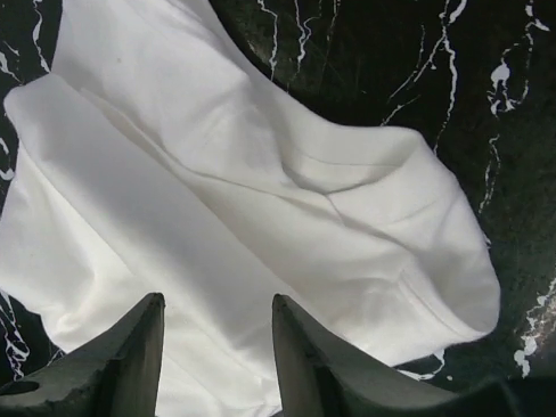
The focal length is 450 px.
The white cloth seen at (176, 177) closer than 20 cm to the fingertips?
Options: Yes | No
=> Yes
